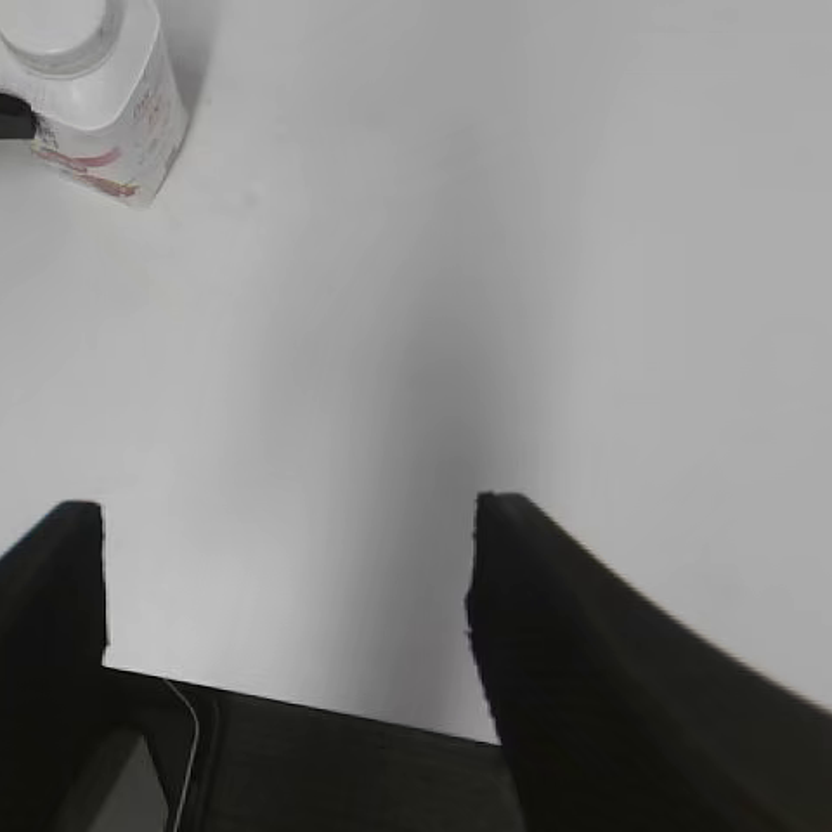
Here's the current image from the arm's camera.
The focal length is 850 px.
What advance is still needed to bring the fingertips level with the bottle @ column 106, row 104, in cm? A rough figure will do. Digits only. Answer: 22
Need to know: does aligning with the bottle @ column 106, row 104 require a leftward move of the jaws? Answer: Yes
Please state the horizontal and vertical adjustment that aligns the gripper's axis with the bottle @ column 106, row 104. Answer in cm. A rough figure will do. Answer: 6 left, then 4 up
